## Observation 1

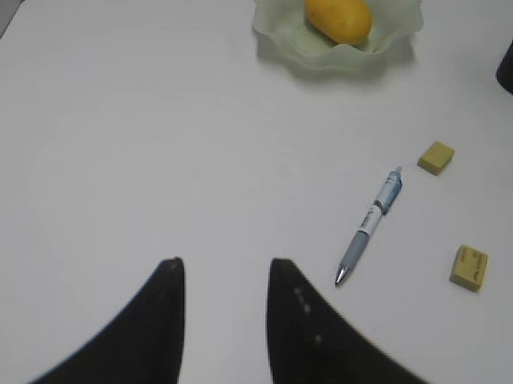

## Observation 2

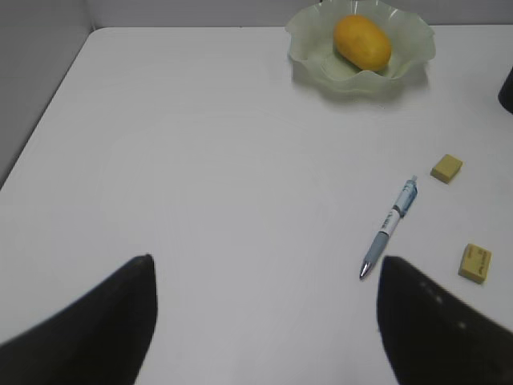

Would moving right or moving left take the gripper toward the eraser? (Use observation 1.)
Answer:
right
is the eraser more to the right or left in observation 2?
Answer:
right
